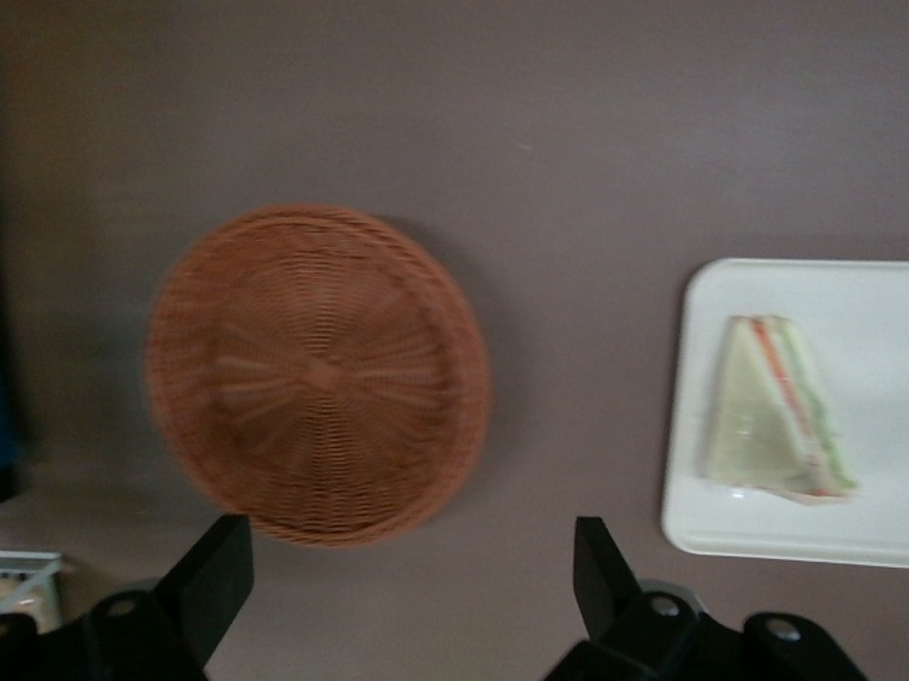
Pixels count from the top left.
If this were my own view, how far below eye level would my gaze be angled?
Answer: approx. 76°
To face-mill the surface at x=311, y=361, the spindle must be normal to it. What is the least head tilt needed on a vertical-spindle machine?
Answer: approx. 3°
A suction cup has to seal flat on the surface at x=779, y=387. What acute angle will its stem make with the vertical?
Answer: approx. 1°
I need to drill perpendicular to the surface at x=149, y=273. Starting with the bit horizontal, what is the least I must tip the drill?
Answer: approx. 90°
